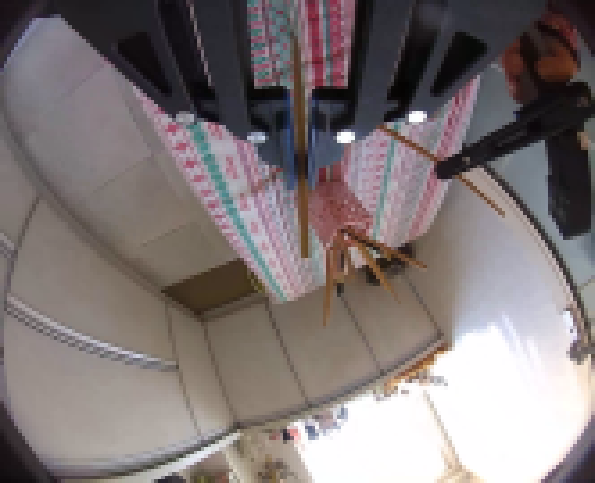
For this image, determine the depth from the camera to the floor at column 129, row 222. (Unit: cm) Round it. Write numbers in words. sixty-one centimetres
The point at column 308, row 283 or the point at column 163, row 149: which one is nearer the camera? the point at column 163, row 149
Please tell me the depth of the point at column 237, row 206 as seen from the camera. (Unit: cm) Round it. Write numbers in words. thirty-five centimetres
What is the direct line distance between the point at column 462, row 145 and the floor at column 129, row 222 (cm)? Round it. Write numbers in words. one hundred four centimetres
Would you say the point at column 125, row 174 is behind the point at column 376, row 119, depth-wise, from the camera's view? yes
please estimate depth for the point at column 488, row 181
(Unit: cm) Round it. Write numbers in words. forty-three centimetres
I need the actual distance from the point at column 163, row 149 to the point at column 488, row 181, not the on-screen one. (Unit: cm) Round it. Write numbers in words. eighty-six centimetres
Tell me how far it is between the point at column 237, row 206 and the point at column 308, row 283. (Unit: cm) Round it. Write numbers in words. forty-two centimetres
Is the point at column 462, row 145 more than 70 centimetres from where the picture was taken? no
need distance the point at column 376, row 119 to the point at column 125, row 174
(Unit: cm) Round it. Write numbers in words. sixty-nine centimetres
